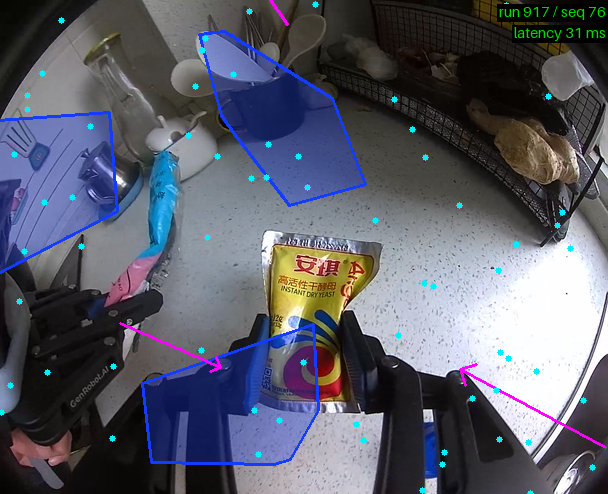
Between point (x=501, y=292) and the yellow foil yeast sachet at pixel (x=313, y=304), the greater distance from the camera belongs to point (x=501, y=292).
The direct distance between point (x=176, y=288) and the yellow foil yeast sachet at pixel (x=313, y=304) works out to 17.0 cm.
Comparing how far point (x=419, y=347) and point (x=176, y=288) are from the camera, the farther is point (x=176, y=288).
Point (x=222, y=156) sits 28.6 cm from the camera.
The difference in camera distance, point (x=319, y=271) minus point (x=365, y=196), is -9.0 cm.
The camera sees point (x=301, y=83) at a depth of 26.0 cm.
